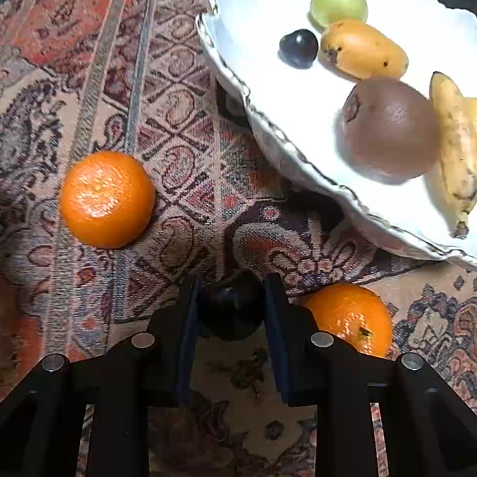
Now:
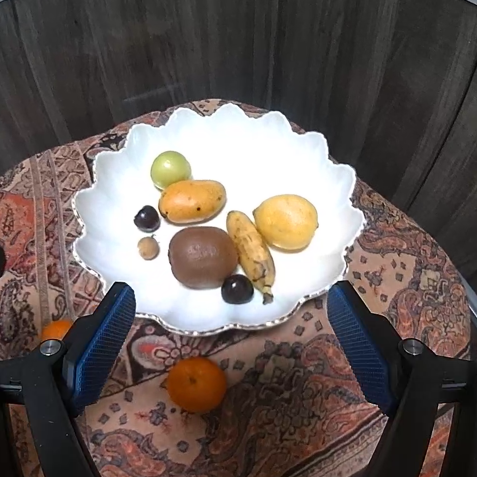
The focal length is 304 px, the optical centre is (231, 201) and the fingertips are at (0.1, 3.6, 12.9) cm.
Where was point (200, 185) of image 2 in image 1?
[388, 38]
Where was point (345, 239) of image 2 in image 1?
out of view
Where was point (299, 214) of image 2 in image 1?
out of view
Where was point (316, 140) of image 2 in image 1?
out of view
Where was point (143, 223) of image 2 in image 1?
[295, 50]
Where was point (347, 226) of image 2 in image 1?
out of view
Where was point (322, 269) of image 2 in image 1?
out of view
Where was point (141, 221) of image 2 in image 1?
[293, 46]
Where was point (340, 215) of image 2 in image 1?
out of view
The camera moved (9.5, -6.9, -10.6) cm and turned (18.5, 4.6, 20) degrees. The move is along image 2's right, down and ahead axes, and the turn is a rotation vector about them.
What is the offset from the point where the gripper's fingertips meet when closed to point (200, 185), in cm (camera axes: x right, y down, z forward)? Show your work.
Same point in image 1: (388, 38)
Lens distortion: too large to triangulate
Depth ≈ 32.3 cm
Right of the camera = (x - centre x) · depth / focal length = (200 - 231) · 32.3 / 304 = -3.3 cm
Down from the camera = (y - centre y) · depth / focal length = (185 - 201) · 32.3 / 304 = -1.7 cm
Offset = (right, down, depth) - fingertips = (-3.3, -1.7, 32.3) - (0.1, 3.6, 12.9) = (-3.4, -5.3, 19.4) cm
Would closing now pinch that exact spot? no
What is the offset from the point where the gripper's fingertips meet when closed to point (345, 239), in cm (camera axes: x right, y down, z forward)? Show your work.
Same point in image 1: out of view, so can't triangulate
Depth ≈ 25.8 cm
Right of the camera ≈ 10.3 cm
Down from the camera ≈ 3.3 cm
Offset = (right, down, depth) - fingertips = (10.3, 3.3, 25.8) - (0.1, 3.6, 12.9) = (10.2, -0.3, 12.9) cm
Would closing now pinch that exact spot? no
